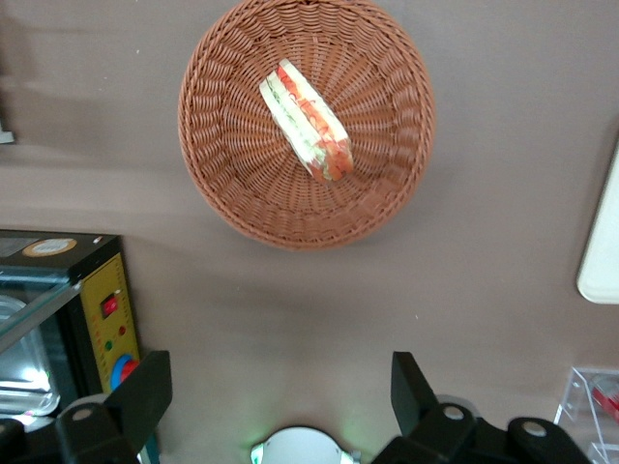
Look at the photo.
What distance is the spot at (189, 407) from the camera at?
675 mm
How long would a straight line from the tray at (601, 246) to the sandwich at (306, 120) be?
437 mm
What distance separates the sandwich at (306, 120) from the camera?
383 mm
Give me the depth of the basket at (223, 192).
480 mm
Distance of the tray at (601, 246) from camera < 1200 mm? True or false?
true
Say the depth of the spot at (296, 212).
510 mm
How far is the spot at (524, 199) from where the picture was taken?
494 mm
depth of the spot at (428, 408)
112 mm
